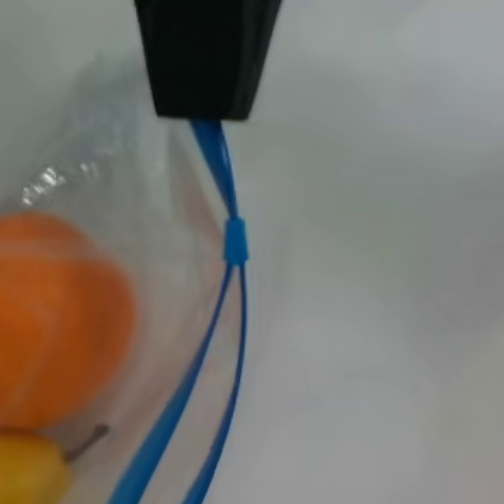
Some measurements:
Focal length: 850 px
Along the camera's viewing axis, the orange fruit near <24, 322> is 30.5 centimeters out.
Compared with the jaws, the orange fruit near <24, 322> is off to the left.
